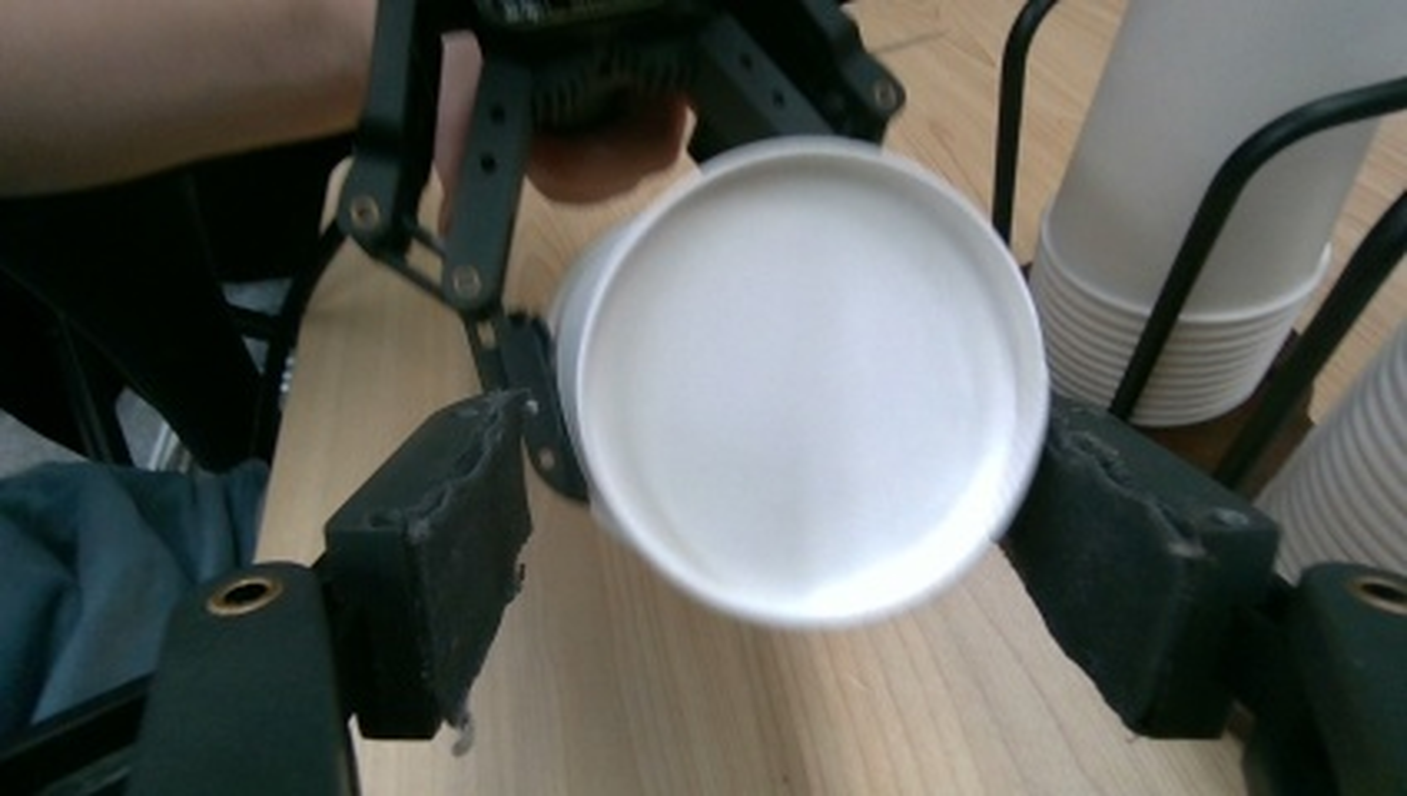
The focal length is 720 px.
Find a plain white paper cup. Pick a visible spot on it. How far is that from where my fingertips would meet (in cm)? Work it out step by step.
Where the fingertips would meet: pixel (759, 439), depth ≈ 11.2 cm
Plain white paper cup: pixel (804, 366), depth ≈ 10.6 cm
Ahead = object depth - fingertip depth = 10.6 - 11.2 = -0.6 cm
Right of the fingertips ≈ 0.6 cm
Down from the fingertips ≈ -1.1 cm
Straight-line distance = √(ahead² + right² + down²) = √((-0.6)² + 0.6² + (-1.1)²) = 1.4 cm
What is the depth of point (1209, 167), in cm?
17.0
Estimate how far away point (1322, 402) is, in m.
0.241
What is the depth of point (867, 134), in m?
0.161
